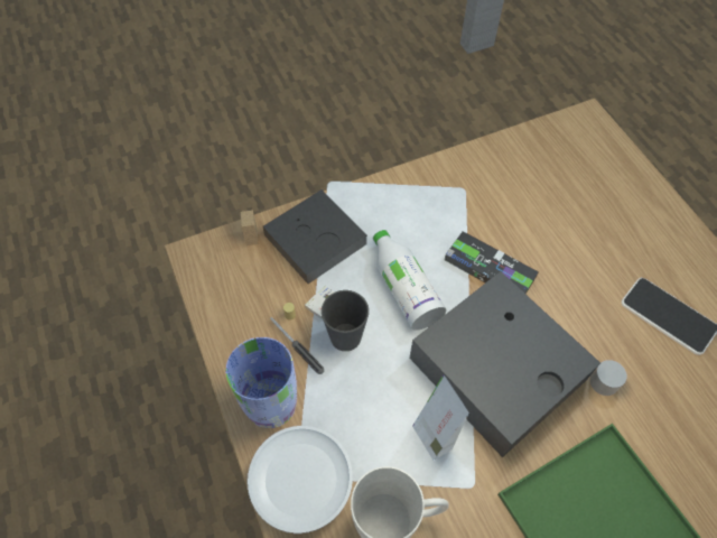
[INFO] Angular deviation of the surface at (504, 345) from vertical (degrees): 90 degrees
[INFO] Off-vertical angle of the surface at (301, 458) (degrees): 90 degrees
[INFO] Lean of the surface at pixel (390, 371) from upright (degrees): 90 degrees
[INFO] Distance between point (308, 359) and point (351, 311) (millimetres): 106 mm
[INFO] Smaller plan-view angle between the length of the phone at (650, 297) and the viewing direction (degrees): 49 degrees
